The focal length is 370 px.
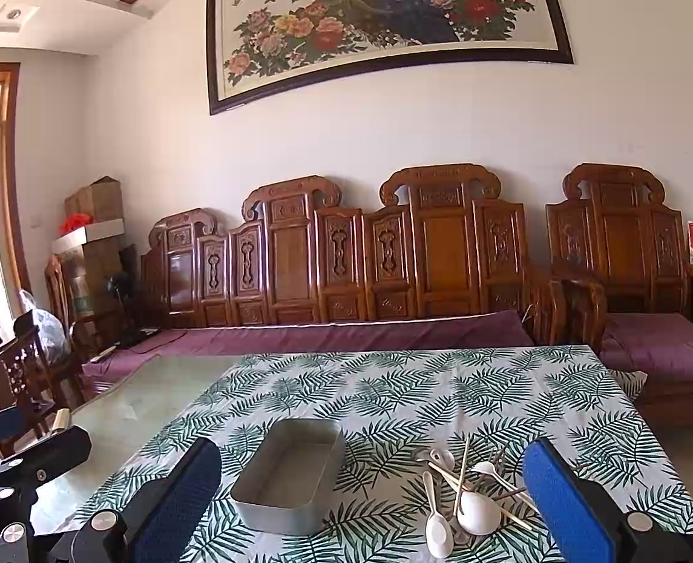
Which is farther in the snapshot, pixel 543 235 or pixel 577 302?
pixel 543 235

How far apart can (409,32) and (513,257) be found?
114.4 centimetres

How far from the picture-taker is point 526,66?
1.34 metres

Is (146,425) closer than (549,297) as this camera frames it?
Yes

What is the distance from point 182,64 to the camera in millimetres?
1815

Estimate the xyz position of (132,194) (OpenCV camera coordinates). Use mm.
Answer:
(-1372, -605, 2086)

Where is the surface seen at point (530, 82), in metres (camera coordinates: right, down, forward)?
(0.786, -0.927, 1.354)

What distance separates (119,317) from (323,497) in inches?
75.55

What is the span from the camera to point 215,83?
5.781 ft

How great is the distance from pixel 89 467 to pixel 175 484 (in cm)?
74.7

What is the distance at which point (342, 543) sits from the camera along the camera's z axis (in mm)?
375

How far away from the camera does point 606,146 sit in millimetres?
1296

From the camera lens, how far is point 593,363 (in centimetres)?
71.3

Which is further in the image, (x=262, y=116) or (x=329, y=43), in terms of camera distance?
(x=262, y=116)

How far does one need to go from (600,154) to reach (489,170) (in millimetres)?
540

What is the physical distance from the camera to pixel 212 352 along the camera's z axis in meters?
1.48

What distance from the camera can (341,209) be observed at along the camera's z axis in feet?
5.52

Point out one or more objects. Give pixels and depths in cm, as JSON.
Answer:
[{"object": "grey metal tin", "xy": [286, 491], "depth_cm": 48.6}]
